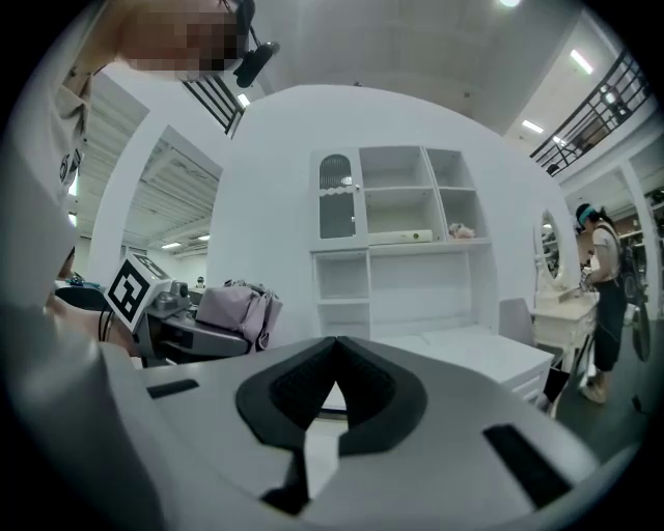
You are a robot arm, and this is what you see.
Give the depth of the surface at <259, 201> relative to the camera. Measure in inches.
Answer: 46.2 inches
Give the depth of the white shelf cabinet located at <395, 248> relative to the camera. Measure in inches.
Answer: 29.2 inches
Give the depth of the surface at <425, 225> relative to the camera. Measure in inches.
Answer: 33.4 inches
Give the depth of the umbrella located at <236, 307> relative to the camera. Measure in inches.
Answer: 6.1 inches
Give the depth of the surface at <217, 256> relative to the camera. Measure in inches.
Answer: 47.8 inches
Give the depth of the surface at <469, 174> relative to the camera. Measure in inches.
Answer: 26.8 inches
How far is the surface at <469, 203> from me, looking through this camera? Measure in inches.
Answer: 28.4 inches
